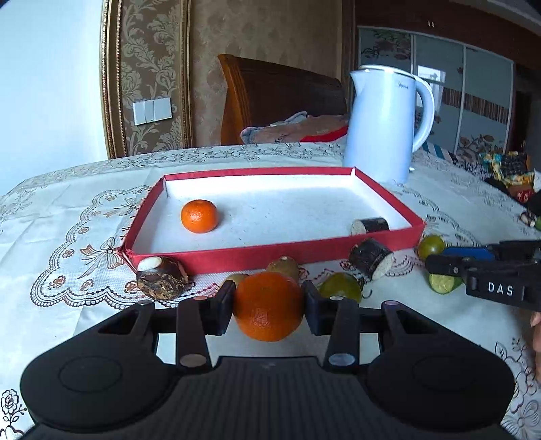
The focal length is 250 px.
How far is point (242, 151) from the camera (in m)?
0.604
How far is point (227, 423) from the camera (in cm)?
3.9
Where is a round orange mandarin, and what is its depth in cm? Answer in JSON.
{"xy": [269, 306], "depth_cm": 12.2}
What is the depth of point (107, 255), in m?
0.240
